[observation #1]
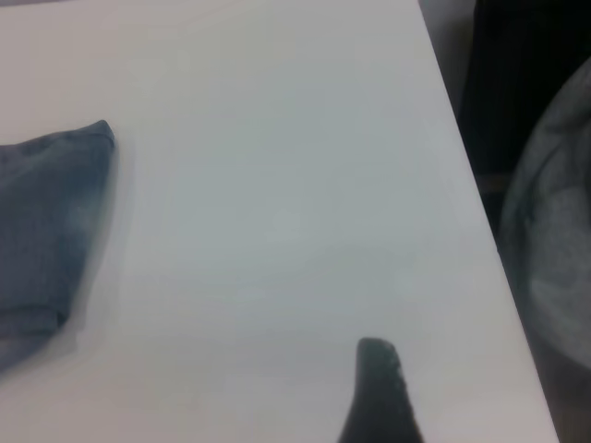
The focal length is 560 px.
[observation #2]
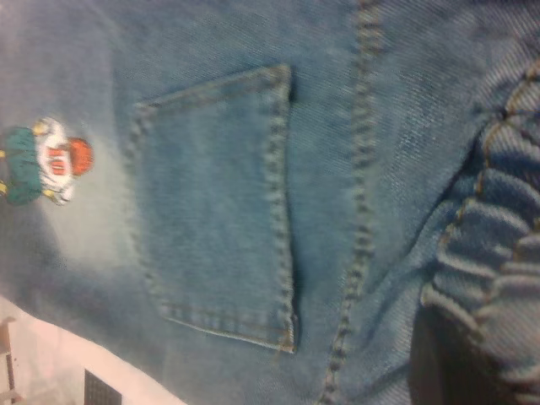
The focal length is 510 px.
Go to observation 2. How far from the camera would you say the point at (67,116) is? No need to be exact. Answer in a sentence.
The point at (67,116) sits 0.32 m from the camera.
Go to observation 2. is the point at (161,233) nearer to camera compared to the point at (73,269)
yes
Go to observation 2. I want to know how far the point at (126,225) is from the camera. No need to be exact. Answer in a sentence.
The depth of the point at (126,225) is 0.30 m.
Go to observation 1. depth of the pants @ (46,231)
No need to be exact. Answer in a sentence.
The z-distance from the camera to the pants @ (46,231) is 0.43 m.
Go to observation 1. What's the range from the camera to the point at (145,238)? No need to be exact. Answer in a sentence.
The distance between the lens and the point at (145,238) is 0.45 m.
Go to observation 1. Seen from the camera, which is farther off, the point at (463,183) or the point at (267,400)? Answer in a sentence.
Of the pair the point at (463,183) and the point at (267,400), the one farther out is the point at (463,183).
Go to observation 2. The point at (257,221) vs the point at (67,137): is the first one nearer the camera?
yes
